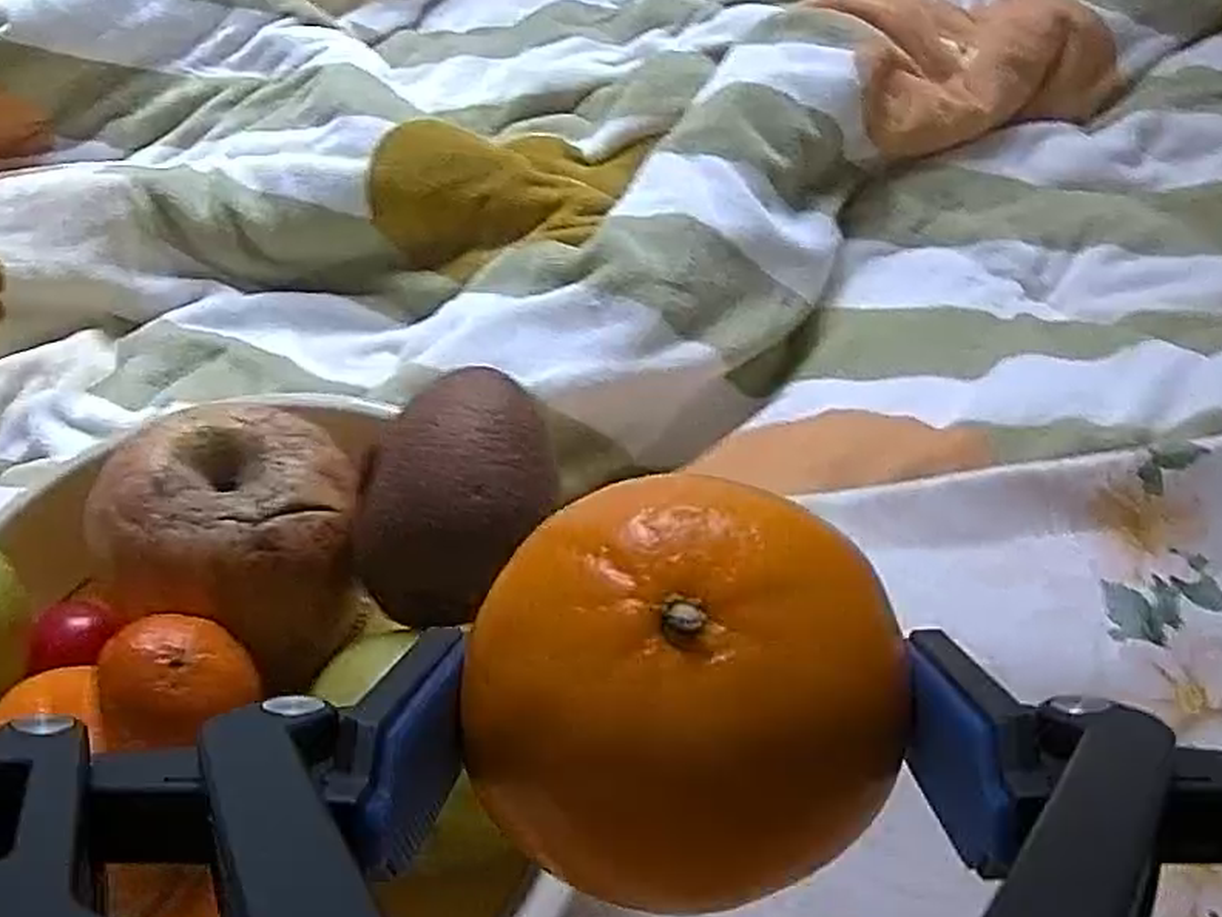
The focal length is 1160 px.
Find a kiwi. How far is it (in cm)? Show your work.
Location: (460, 483)
Edge pixels: (374, 597), (527, 394)
Apparent size = sqrt((527 - 374)^2 + (597 - 394)^2) = 254 px
Real size ≈ 5.6 cm
Depth = focal length * real size / apparent size = 1160 * 5.6 / 254 = 25.6 cm
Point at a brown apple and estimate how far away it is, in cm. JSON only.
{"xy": [219, 511], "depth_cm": 23.8}
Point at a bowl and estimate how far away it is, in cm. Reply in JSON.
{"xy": [486, 910], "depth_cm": 21.7}
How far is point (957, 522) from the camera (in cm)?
31.1
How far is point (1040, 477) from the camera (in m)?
0.31
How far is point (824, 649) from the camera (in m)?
0.12
